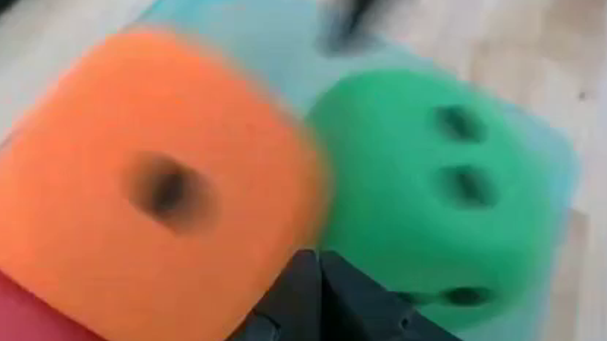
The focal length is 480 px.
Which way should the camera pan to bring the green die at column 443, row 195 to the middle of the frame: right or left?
right
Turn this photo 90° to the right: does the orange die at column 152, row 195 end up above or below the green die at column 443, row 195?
above
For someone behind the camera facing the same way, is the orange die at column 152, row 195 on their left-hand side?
yes
